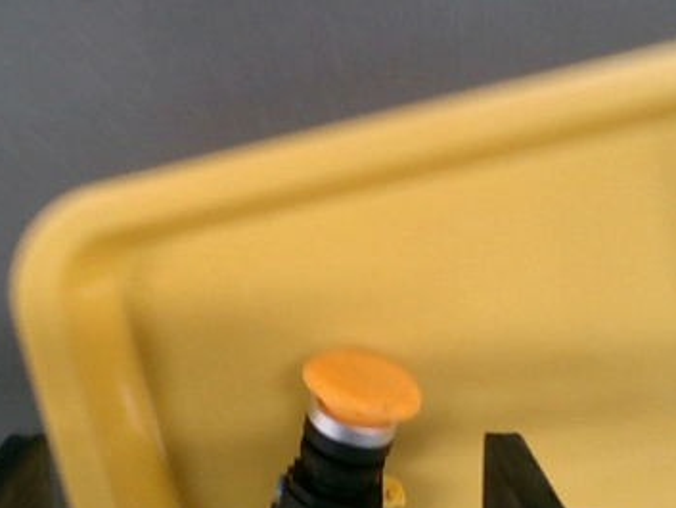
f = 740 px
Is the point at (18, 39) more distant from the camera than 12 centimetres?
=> yes
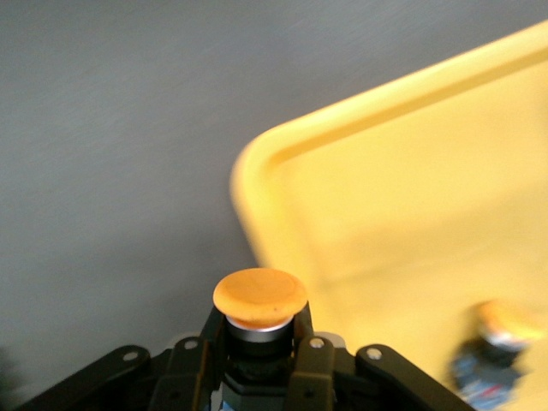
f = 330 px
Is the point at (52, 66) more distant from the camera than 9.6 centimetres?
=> yes
